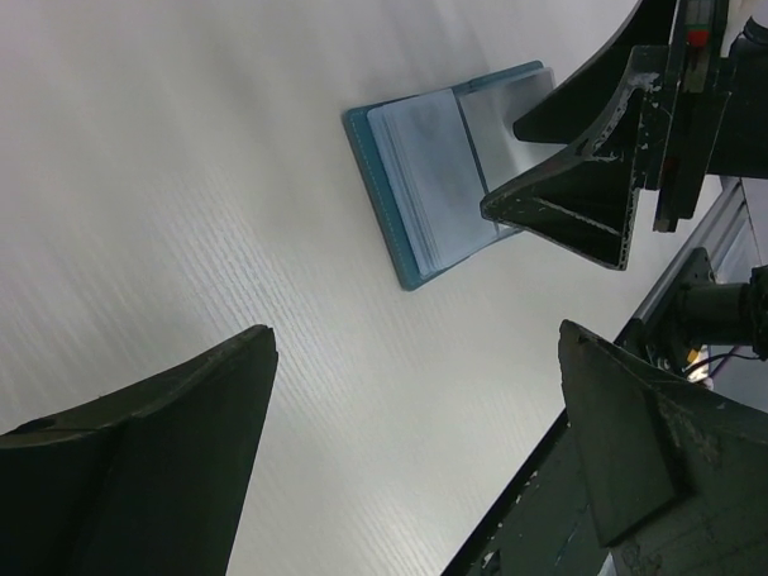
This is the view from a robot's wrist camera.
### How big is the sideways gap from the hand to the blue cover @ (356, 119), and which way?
31 mm left, roughly.

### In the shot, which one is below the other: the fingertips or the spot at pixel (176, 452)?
The spot at pixel (176, 452) appears below the fingertips in the shot.

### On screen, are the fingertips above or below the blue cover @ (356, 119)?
In the picture, the fingertips are below the blue cover @ (356, 119).

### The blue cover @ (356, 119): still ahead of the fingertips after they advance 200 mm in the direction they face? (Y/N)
N

